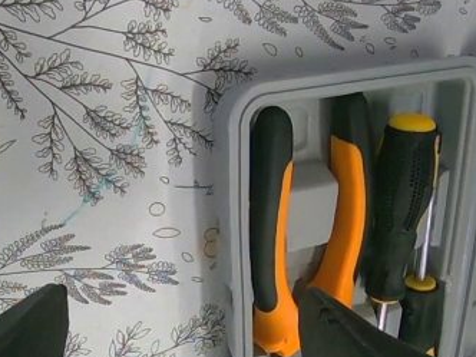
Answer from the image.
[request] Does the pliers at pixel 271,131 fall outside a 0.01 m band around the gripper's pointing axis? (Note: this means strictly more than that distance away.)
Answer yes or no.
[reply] Yes
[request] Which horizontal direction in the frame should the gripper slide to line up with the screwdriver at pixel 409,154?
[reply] Right
